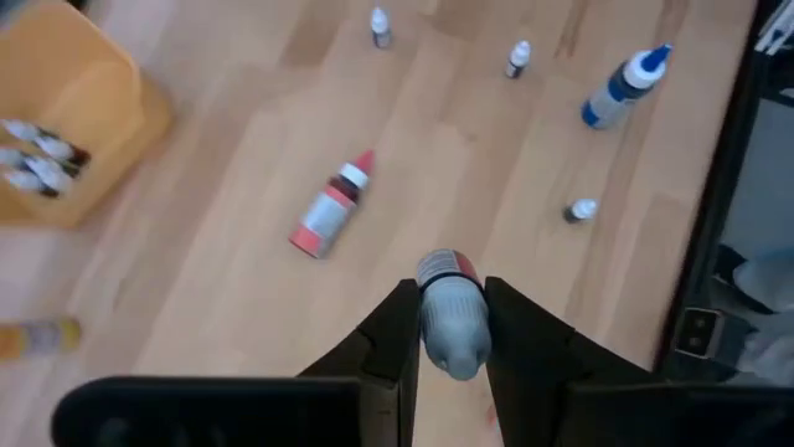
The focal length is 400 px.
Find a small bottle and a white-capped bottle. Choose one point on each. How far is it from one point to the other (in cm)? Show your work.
Small bottle: pixel (335, 204), depth: about 38.8 cm
White-capped bottle: pixel (522, 50), depth: about 40.8 cm
Offset in the image plane: about 24.6 cm
Depth offset = 40.8 - 38.8 = 2.0 cm
Total distance = sqrt(offset in the image plane^2 + depth offset^2) = sqrt(24.6^2 + 2.0^2) = 24.7 cm
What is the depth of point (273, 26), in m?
0.453
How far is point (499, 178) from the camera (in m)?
0.427
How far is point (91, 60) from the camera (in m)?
0.435
